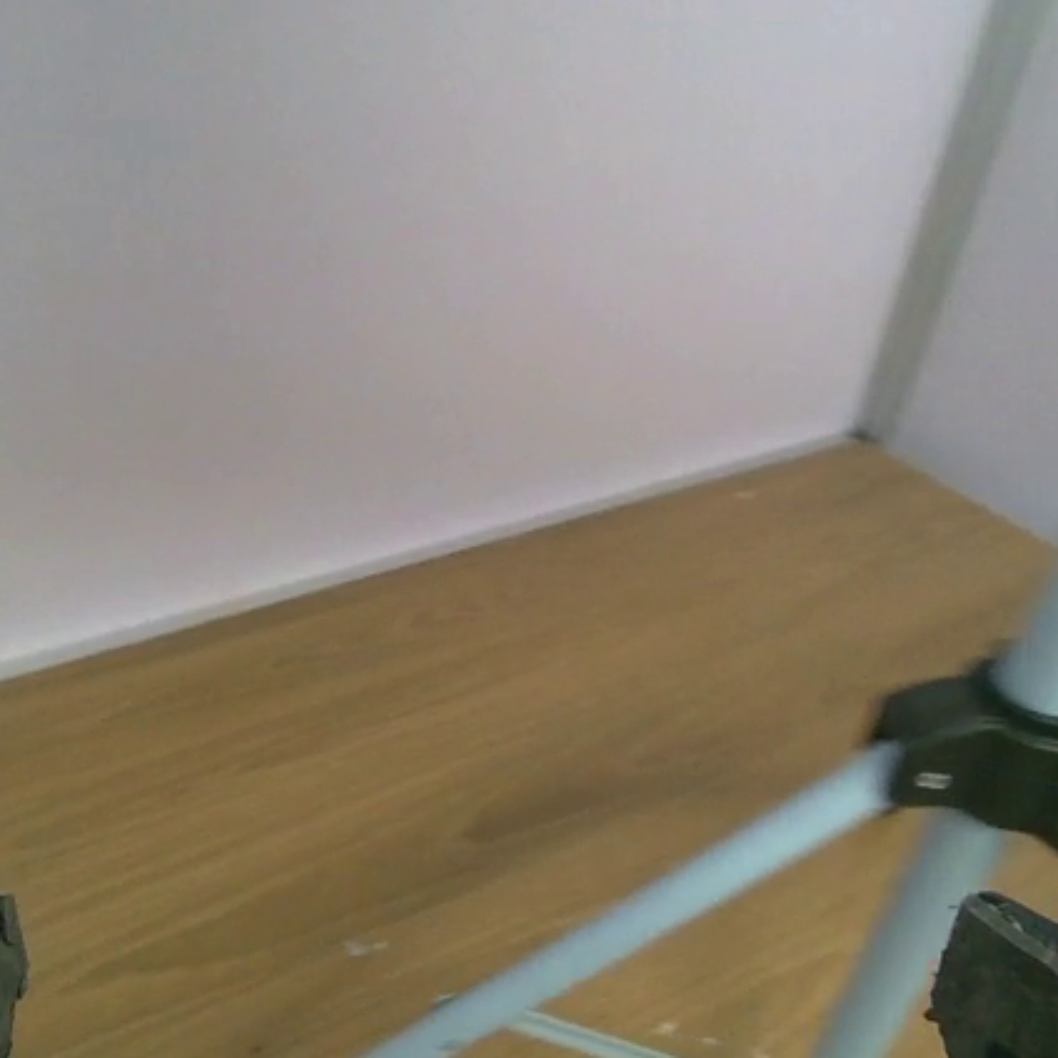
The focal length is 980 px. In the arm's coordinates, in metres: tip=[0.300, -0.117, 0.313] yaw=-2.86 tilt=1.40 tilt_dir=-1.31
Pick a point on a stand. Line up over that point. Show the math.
Stand: pixel (1009, 747)
Going straight down, the gripper lands: below the image
Gap right in the image: about 0.121 m
Gap up in the image: about 0.095 m
Image right, in the arm's axes = (cos(yaw), sin(yaw)) = (cos(-2.86), sin(-2.86)) = (-0.961, -0.278)
Image up, in the arm's axes = (-sin(yaw), cos(yaw)) = (0.278, -0.961)
Move = gap right * image right + gap up * image up = 0.121 * (-0.961, -0.278) + 0.095 * (0.278, -0.961) = (-0.090, -0.125) m
Goal = tip + move = (0.300, -0.117) + (-0.090, -0.125) = (0.210, -0.242) m
Length of the move = sqrt((-0.090)^2 + (-0.125)^2) = 0.154 m
Lined up before the move (within 0.02 m)? 0.154 >= 0.02, so no
